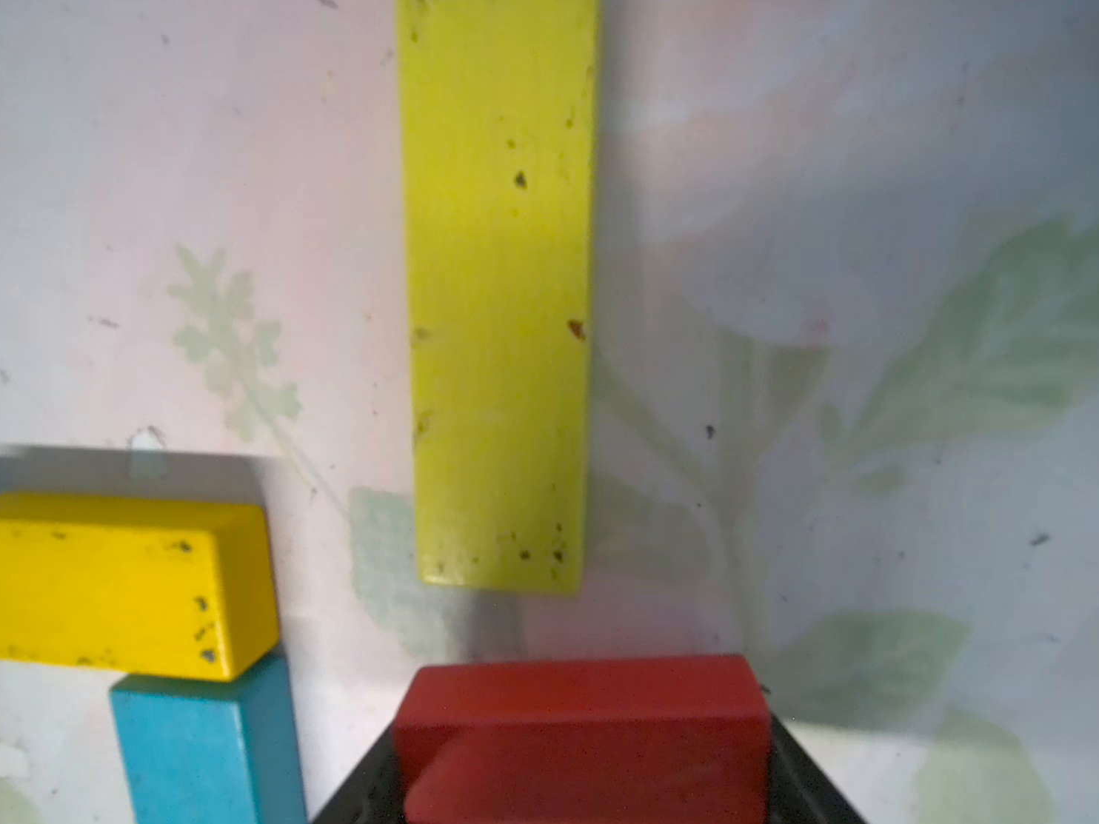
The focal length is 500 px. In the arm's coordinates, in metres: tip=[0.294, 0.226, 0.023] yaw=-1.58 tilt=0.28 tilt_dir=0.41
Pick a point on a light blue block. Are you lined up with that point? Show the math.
Light blue block: pixel (205, 735)
Where the gripper would land: (573, 688)
Gap right in the image ≈ -0.072 m
Gap up in the image ≈ -0.006 m
Image right, in the arm's axes = (cos(yaw), sin(yaw)) = (cos(-1.58), sin(-1.58)) = (-0.009, -1.000)
Image up, in the arm's axes = (-sin(yaw), cos(yaw)) = (1.000, -0.009)
Move = gap right * image right + gap up * image up = -0.072 * (-0.009, -1.000) + (-0.006) * (1.000, -0.009) = (-0.005, 0.072) m
Goal = tip + move = (0.294, 0.226) + (-0.005, 0.072) = (0.289, 0.298) m
Length of the move = sqrt((-0.005)^2 + 0.072^2) = 0.072 m
Lined up (within 0.02 m)? 0.072 >= 0.02, so no
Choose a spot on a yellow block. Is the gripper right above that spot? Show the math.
Yellow block: pixel (497, 50)
Where the gripper would land: (573, 688)
Gap right in the image ≈ -0.010 m
Gap up in the image ≈ 0.105 m
Image right, in the arm's axes = (cos(yaw), sin(yaw)) = (cos(-1.58), sin(-1.58)) = (-0.009, -1.000)
Image up, in the arm's axes = (-sin(yaw), cos(yaw)) = (1.000, -0.009)
Move = gap right * image right + gap up * image up = -0.010 * (-0.009, -1.000) + 0.105 * (1.000, -0.009) = (0.105, 0.009) m
Goal = tip + move = (0.294, 0.226) + (0.105, 0.009) = (0.399, 0.235) m
Length of the move = sqrt(0.105^2 + 0.009^2) = 0.105 m
Lined up (within 0.02 m)? 0.105 >= 0.02, so no
